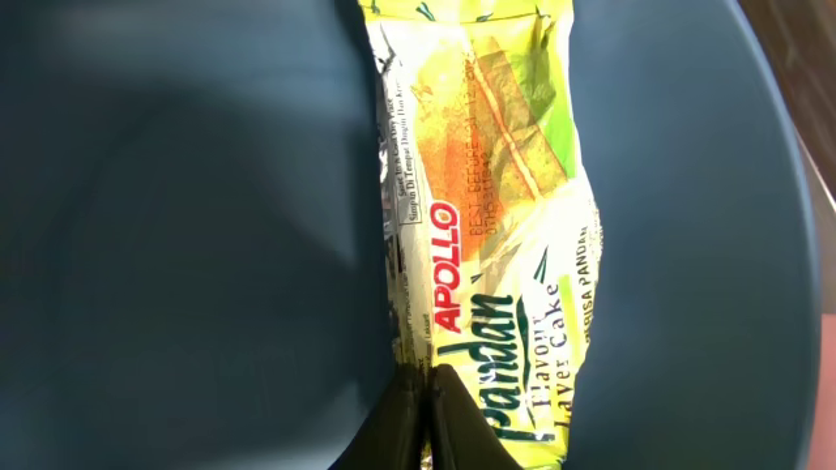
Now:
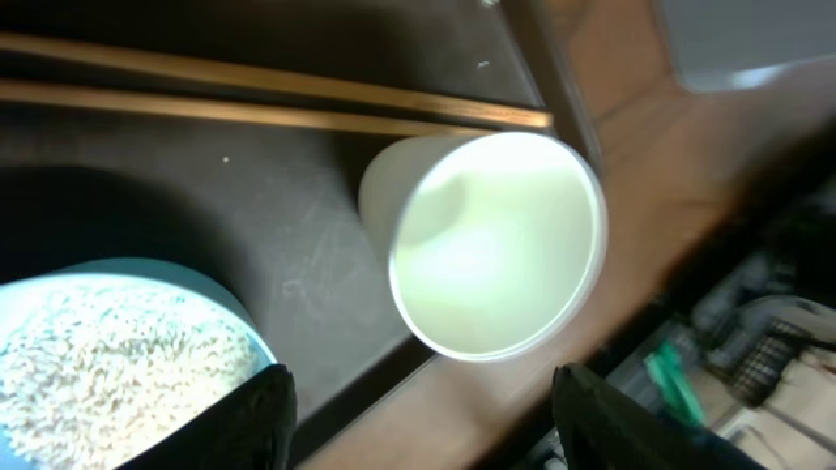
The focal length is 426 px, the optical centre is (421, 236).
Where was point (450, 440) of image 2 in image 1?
out of view
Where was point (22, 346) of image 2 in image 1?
out of view
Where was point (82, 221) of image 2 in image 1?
out of view
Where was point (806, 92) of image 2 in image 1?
out of view
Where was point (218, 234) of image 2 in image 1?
out of view
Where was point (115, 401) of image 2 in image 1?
out of view
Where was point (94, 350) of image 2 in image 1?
out of view
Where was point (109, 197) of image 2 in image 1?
out of view
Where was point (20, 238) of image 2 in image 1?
out of view
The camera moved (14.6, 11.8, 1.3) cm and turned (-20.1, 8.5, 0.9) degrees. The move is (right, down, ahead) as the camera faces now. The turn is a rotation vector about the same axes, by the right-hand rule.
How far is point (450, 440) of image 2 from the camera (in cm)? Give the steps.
Match in image 1: out of view, so can't triangulate
Depth by eye ≈ 27.3 cm
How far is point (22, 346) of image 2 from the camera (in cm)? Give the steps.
Match in image 1: out of view, so can't triangulate
Depth by eye ≈ 15.8 cm
